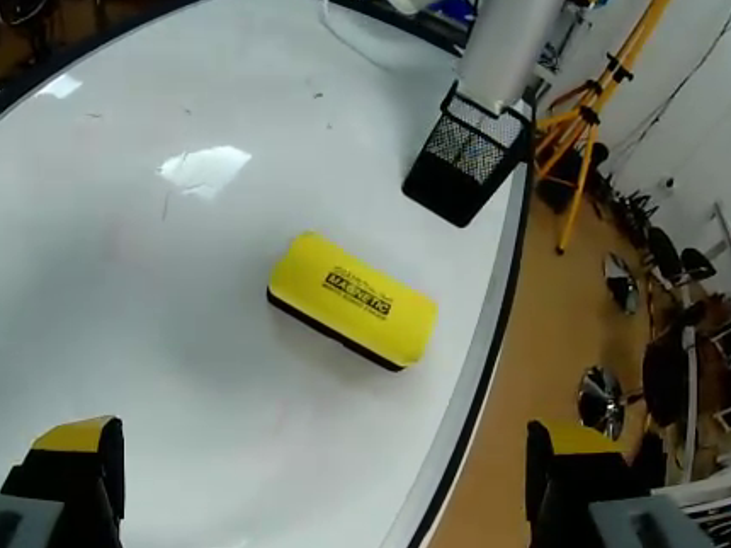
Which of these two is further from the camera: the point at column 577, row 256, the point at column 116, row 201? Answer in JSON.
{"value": "point at column 577, row 256"}

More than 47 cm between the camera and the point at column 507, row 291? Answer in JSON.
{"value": false}

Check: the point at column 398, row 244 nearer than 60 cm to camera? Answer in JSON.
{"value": true}

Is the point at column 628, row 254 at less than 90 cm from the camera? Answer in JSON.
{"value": false}

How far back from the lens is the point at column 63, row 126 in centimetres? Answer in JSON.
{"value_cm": 24.9}

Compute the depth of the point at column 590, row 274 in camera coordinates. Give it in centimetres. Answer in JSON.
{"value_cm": 163.1}

